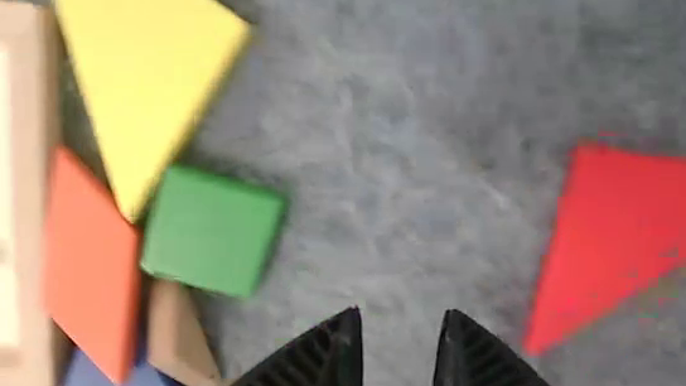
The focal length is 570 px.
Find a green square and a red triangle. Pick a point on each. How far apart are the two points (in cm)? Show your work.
Green square: at (213, 228), depth ≈ 17.2 cm
Red triangle: at (636, 231), depth ≈ 17.5 cm
Difference in the image plane ≈ 12.8 cm
Depth difference = 17.5 - 17.2 = 0.3 cm
Distance = sqrt(difference in the image plane^2 + depth difference^2) = sqrt(12.8^2 + 0.3^2) = 12.8 cm
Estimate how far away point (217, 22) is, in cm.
15.6
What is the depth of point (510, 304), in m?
0.186
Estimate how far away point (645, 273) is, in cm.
17.9
